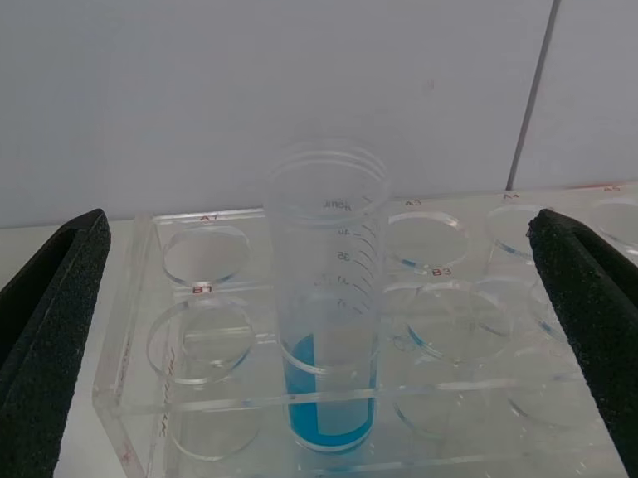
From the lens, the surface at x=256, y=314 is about 25.3 centimeters away.
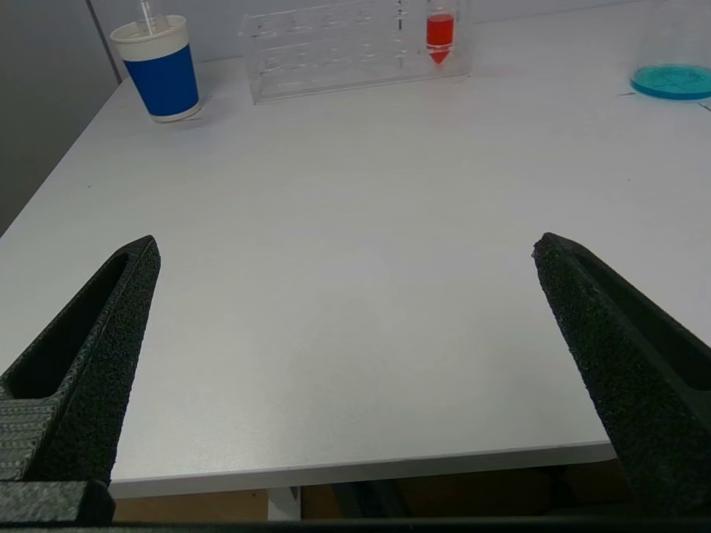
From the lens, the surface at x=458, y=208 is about 35.3 centimeters away.
